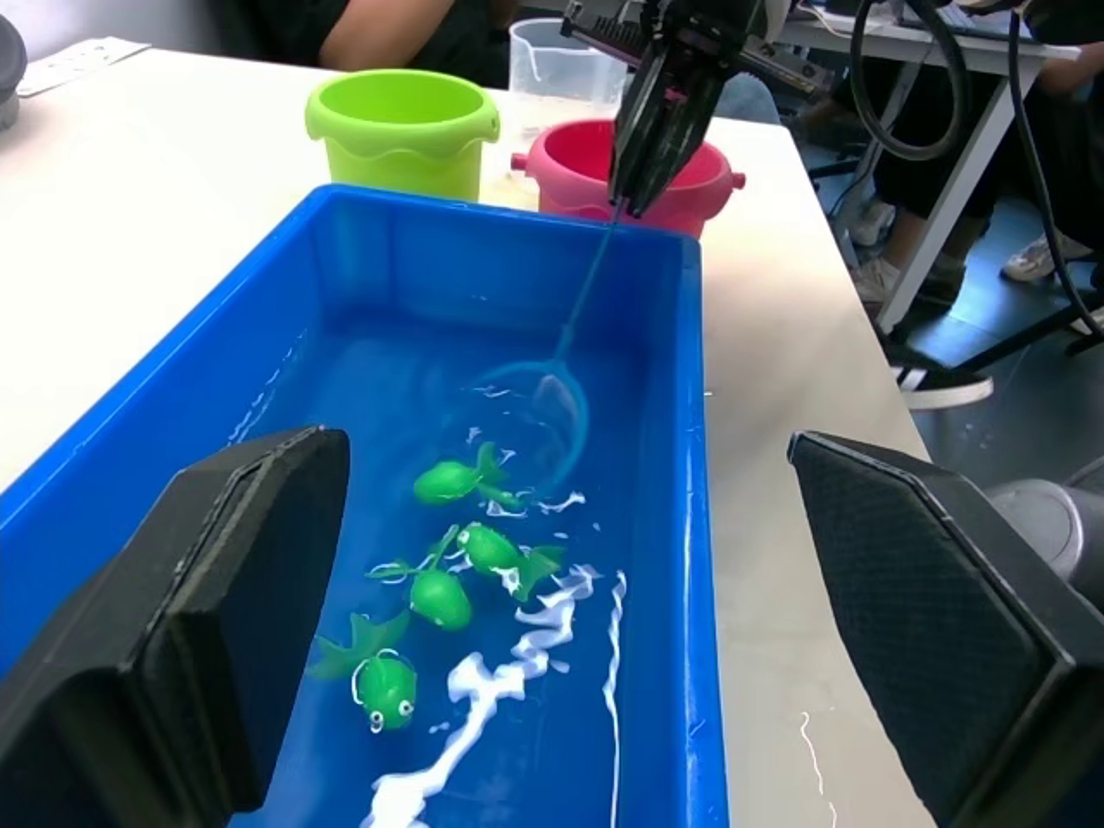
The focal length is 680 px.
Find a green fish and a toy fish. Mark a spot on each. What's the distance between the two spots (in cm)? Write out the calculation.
Green fish: pixel (492, 552), depth ≈ 22.3 cm
Toy fish: pixel (385, 682), depth ≈ 19.2 cm
Gap across the image ≈ 4.2 cm
Depth gap = 22.3 − 19.2 = 3.1 cm
Straight-line distance = √(gap across the image² + depth gap²) = √(4.2² + 3.1²) = 5.2 cm
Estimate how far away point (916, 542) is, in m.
0.069
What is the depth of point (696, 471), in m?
0.202
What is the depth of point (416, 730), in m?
0.194
